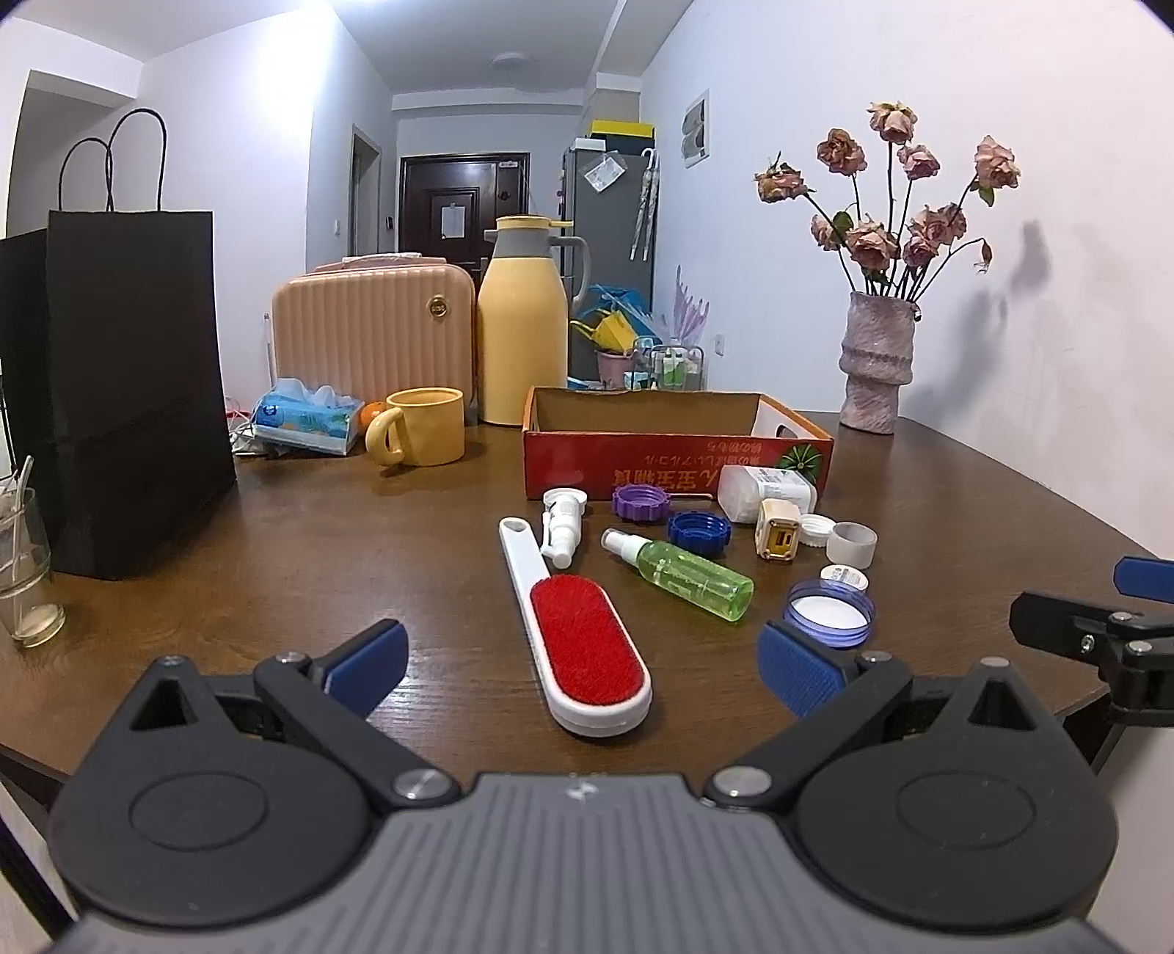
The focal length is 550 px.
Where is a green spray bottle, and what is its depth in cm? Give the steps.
Location: (683, 569)
Endpoints: (666, 590), (685, 550)
Size in the image = sqrt((685 - 666)**2 + (590 - 550)**2) = 44 px
Actual size ~ 3.2 cm
Distance = focal length * actual size / size in the image = 550 * 3.2 / 44 = 40.0 cm
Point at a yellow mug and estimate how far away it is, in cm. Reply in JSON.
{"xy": [423, 426], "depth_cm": 61.9}
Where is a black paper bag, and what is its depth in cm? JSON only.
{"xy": [125, 390], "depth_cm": 36.0}
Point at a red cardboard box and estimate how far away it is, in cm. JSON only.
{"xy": [679, 456], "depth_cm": 53.9}
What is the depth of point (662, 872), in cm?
4.5
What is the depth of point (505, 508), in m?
0.537
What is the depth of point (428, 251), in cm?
453.4
